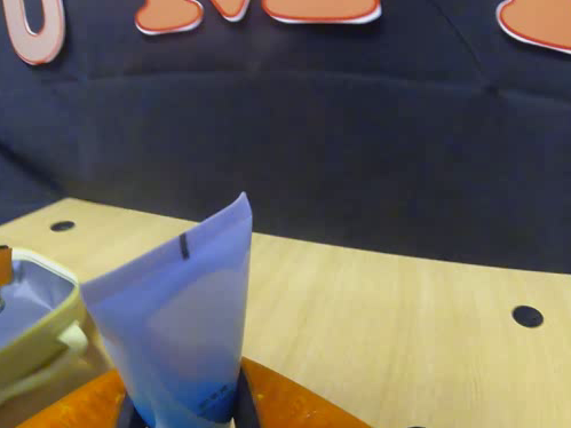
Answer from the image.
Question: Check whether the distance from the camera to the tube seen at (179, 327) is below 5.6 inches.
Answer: Yes.

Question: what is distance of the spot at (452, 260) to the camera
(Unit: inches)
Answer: 20.7

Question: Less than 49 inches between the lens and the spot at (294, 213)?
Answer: Yes.

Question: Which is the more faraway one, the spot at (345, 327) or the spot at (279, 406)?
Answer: spot at (345, 327)

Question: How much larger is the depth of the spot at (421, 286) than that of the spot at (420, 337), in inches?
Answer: 3.6

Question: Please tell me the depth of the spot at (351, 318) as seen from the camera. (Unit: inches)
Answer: 15.7

